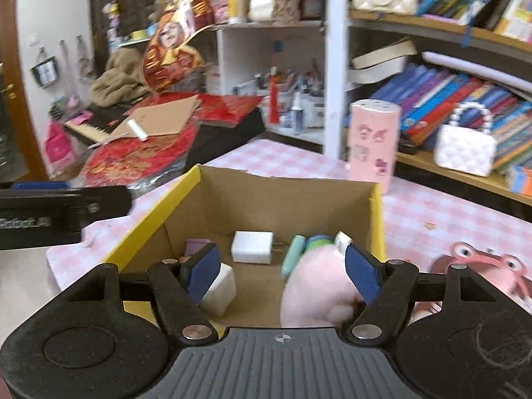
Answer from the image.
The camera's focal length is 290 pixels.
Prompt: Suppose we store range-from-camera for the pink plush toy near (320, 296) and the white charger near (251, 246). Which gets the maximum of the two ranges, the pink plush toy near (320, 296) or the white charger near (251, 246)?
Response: the white charger

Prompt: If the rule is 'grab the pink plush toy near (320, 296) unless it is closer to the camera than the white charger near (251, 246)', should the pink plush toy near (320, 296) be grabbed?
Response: no

